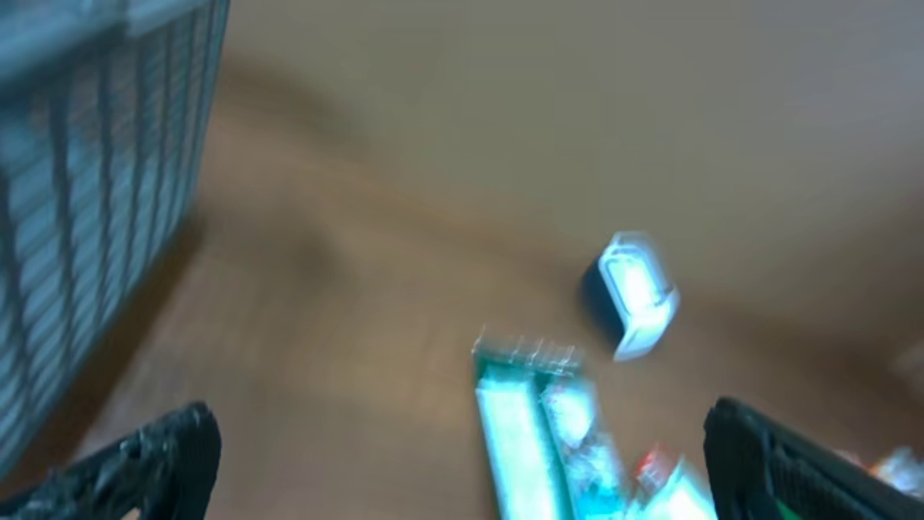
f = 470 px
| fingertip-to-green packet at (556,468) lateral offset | 83 millimetres to the right |
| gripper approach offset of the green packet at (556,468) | 221 millimetres |
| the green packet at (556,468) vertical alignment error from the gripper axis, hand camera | 276 millimetres down |
